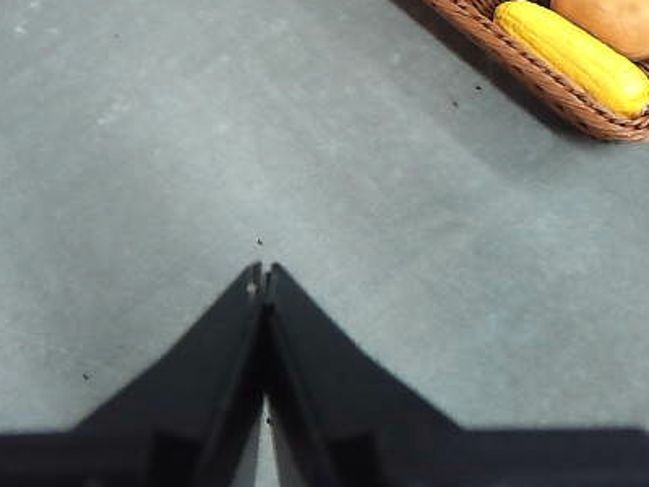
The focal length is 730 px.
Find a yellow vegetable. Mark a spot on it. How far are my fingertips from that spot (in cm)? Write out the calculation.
Where the fingertips would meet: at (263, 288), depth ≈ 13.3 cm
Yellow vegetable: at (573, 52), depth ≈ 52.6 cm
Ahead = object depth - fingertip depth = 52.6 - 13.3 = 39.3 cm
Right of the fingertips ≈ 22.0 cm
Down from the fingertips ≈ -8.8 cm
Distance = √(ahead² + right² + down²) = √(39.3² + 22.0² + (-8.8)²) = 45.9 cm
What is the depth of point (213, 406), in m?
0.083
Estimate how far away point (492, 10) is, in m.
0.602
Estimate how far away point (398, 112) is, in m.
0.576
